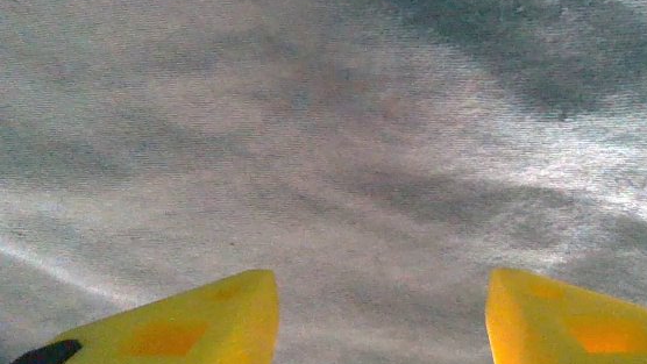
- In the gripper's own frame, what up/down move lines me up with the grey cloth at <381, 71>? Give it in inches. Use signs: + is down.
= -1.2
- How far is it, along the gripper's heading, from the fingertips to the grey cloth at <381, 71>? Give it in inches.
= 1.9
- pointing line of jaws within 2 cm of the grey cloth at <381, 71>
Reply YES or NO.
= NO
